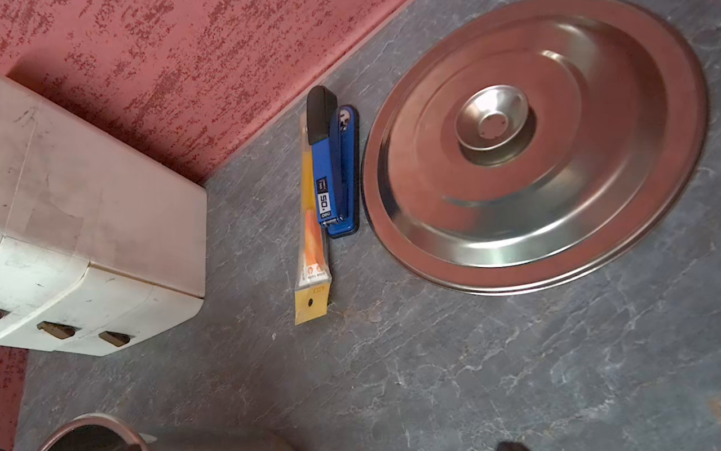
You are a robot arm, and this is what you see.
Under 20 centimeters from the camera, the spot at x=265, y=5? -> no
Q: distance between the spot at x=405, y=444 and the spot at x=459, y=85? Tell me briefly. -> Roughly 30.3 centimeters in a straight line.
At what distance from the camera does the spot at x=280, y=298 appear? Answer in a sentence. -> I'd say 42.1 centimeters.
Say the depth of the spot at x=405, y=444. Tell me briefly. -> Around 30.3 centimeters.
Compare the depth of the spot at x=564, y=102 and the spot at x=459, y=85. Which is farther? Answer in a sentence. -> My answer is the spot at x=459, y=85.
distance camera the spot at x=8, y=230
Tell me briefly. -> 30.8 centimeters, roughly.
